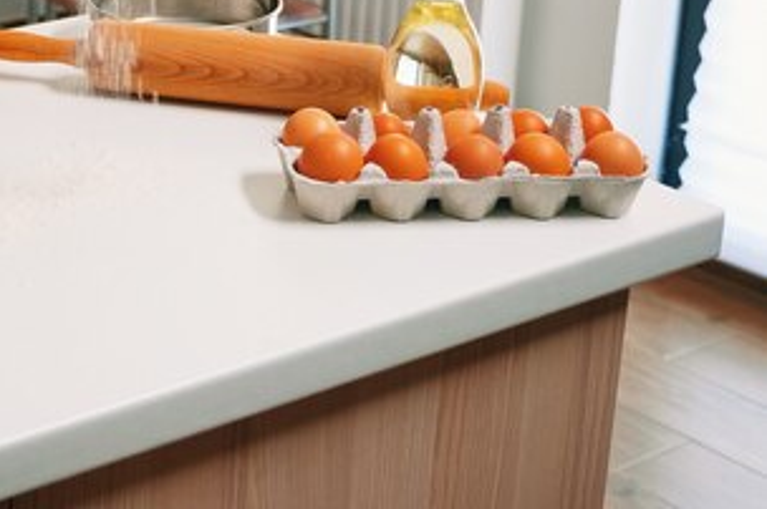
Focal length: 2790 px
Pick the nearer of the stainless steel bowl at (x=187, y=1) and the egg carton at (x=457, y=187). The egg carton
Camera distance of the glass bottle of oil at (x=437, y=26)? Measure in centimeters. About 202.8 centimeters
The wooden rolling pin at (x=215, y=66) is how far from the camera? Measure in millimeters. About 2076 millimeters
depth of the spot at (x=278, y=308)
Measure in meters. About 1.764 meters
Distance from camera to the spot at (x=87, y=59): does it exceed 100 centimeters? Yes
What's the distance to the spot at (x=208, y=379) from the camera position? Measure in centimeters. About 168.2 centimeters
